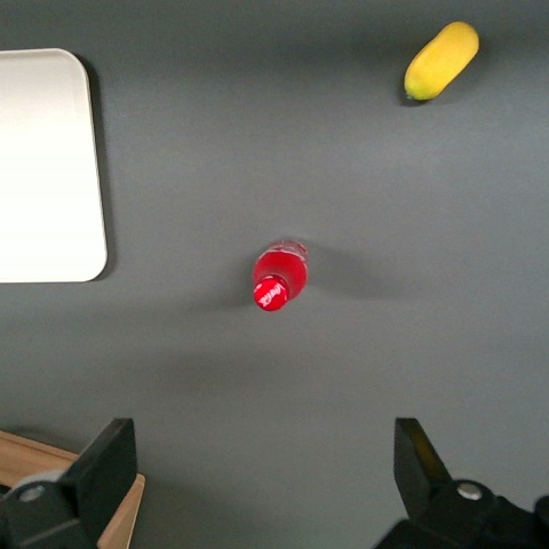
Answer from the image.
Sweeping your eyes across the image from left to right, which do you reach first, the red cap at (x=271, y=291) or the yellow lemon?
the red cap
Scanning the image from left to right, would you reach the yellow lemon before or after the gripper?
after
